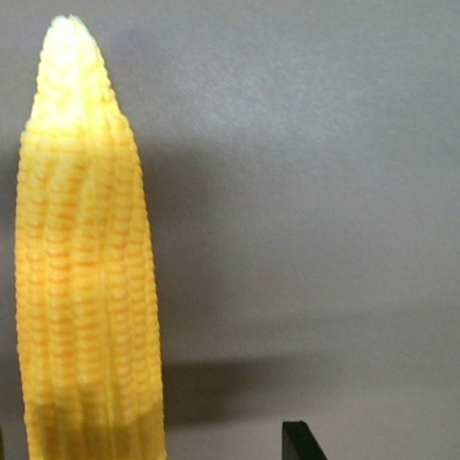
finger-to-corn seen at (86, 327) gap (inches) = 1.8
